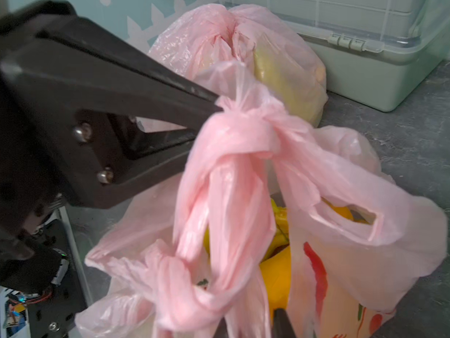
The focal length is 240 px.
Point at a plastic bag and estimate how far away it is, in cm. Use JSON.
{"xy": [211, 35], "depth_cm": 28.5}
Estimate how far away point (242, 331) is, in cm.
7.7
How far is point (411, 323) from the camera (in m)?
0.254
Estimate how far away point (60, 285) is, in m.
0.357
